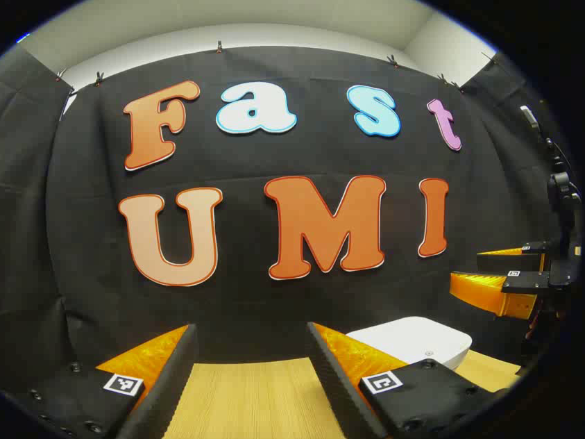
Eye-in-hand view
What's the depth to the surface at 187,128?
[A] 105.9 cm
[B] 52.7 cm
[B]
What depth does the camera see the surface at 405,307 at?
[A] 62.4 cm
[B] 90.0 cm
[A]
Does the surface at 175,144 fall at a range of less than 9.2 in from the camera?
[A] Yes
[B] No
[B]
